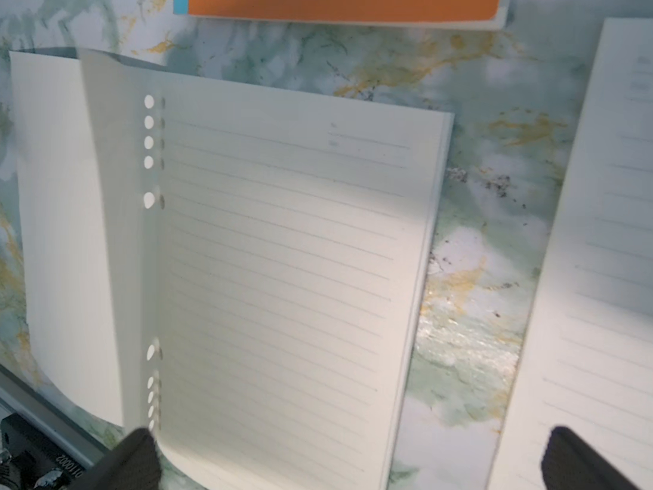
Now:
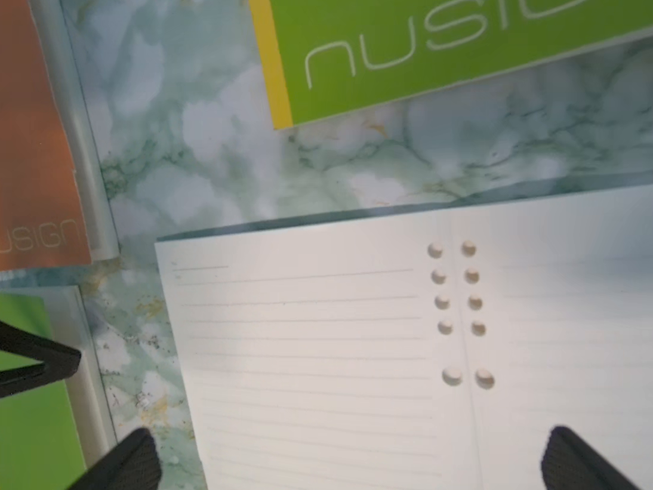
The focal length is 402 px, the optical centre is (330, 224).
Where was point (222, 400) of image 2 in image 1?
[628, 319]
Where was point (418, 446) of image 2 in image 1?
out of view
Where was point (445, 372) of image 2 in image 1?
out of view
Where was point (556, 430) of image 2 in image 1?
on the gripper
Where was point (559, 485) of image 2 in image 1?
on the gripper
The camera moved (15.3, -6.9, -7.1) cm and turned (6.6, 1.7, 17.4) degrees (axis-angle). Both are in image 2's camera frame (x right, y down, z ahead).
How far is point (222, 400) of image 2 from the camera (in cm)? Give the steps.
Same point in image 1: (628, 319)
Lens distortion: small, but non-square pixels can throw off triangulation
Depth by eye ≈ 20.1 cm
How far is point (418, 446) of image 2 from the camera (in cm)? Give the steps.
Same point in image 1: out of view, so can't triangulate
Depth by eye ≈ 16.7 cm
